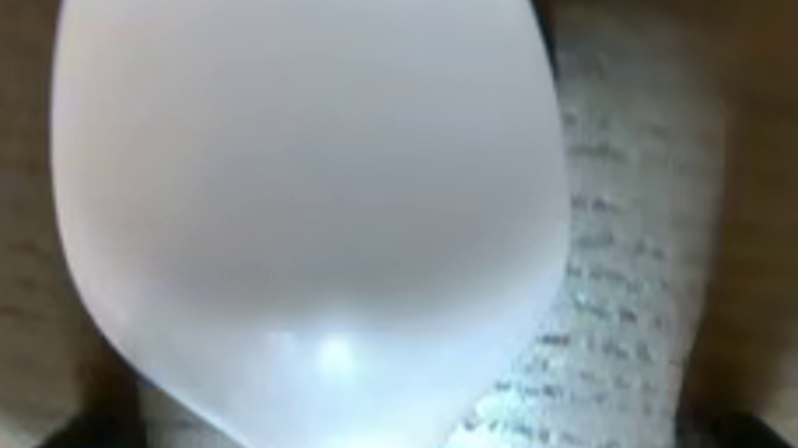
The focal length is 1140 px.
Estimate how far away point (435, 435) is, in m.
0.08
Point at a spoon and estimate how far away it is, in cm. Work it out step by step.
Pixel: (306, 106)
Edges: (61, 220), (568, 220)
Span in pixels = 568 - 61 = 507 px
True span: about 3.4 cm
Distance from the camera = focal length * true span / span in pixels = 1140 * 3.4 / 507 = 7.6 cm
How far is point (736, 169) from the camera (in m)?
0.08
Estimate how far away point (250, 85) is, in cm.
7.0
